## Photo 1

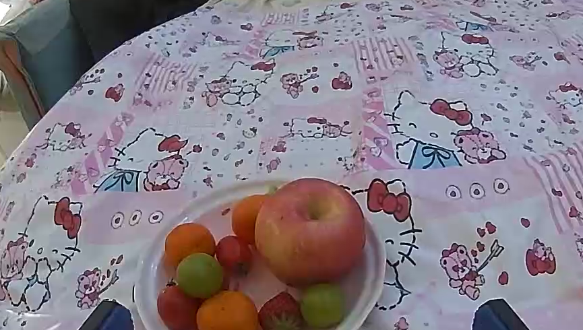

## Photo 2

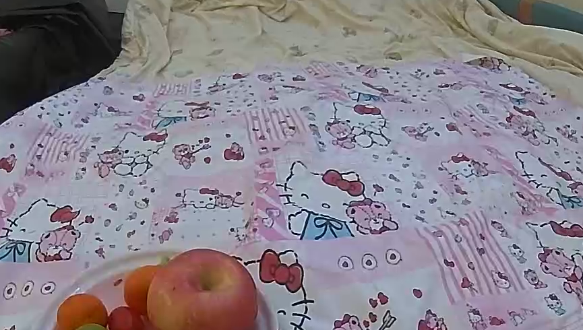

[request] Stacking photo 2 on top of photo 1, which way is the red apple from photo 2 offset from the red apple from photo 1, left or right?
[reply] left
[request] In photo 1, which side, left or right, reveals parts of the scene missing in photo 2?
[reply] left
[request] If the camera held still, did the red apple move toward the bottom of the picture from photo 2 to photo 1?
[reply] no
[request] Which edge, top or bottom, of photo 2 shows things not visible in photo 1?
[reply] top
